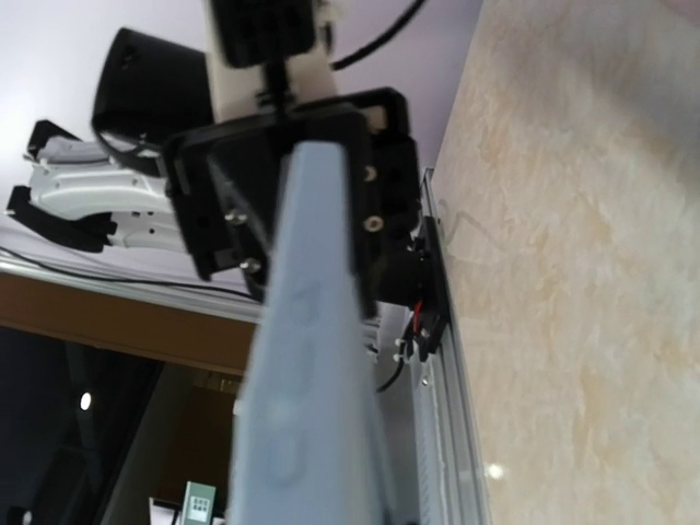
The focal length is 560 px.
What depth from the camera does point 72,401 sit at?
497.6 cm

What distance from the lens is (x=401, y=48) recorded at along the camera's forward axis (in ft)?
2.230

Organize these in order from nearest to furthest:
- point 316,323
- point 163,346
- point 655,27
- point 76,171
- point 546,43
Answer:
point 316,323 < point 655,27 < point 546,43 < point 76,171 < point 163,346

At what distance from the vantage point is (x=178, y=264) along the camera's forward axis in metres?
0.857

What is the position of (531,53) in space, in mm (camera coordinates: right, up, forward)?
(147, 166, 413)

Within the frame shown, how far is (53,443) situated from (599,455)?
5.476 metres

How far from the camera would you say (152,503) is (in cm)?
356.6

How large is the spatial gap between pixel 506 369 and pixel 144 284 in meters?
0.687

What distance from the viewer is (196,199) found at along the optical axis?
0.213 meters

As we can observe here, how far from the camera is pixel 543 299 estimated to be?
0.321m

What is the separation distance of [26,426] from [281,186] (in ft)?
16.698

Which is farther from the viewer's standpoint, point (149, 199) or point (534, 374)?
point (149, 199)

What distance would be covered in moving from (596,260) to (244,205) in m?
0.181

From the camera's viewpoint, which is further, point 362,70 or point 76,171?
point 362,70

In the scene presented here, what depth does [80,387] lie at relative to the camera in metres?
5.094

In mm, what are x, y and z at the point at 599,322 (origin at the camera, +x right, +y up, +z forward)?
(121, -28, 250)

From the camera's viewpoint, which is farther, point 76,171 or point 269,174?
point 76,171

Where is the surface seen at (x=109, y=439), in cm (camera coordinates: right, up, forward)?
(-255.9, -192.0, 566.4)

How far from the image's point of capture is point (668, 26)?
0.731 ft

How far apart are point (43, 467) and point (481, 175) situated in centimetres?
528.4

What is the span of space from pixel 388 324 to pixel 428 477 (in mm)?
375

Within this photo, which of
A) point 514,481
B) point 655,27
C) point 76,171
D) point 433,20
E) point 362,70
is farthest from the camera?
point 362,70

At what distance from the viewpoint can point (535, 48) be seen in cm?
40.6
